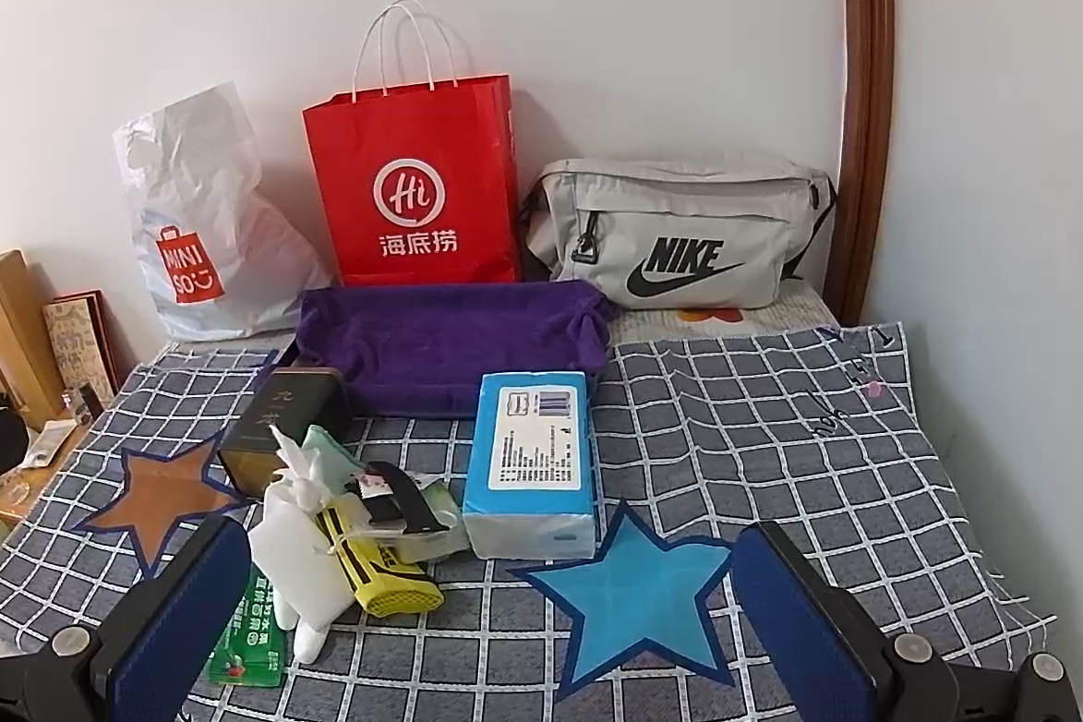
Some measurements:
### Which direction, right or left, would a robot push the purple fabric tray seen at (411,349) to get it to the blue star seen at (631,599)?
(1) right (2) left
(1) right

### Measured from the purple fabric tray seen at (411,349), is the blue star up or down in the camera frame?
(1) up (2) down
(2) down

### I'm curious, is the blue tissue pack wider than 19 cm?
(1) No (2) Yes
(1) No

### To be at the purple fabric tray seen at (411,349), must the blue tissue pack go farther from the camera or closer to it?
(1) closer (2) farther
(2) farther

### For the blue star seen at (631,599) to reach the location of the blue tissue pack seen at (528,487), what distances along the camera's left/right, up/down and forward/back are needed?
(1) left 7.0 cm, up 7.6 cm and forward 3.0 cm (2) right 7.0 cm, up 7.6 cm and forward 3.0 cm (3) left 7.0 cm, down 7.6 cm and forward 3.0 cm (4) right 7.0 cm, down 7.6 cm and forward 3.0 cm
(1) left 7.0 cm, up 7.6 cm and forward 3.0 cm

